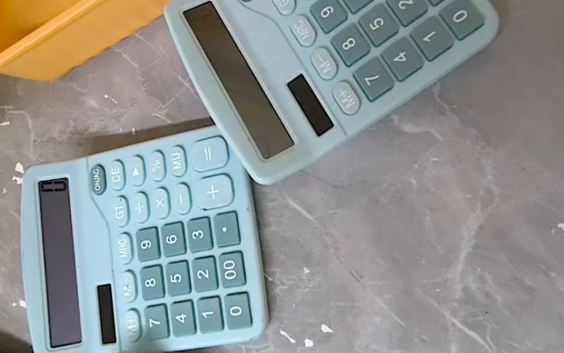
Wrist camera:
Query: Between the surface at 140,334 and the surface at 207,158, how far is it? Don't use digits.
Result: Eleven centimetres
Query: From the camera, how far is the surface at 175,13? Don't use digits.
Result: Twenty-seven centimetres
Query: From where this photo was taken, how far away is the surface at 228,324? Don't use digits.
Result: Twenty-eight centimetres
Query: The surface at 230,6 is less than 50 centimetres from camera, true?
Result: Yep
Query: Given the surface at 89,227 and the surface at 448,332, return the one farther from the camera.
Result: The surface at 89,227
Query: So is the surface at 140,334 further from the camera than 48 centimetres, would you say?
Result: Nope
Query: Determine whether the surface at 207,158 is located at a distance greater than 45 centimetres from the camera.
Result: Nope
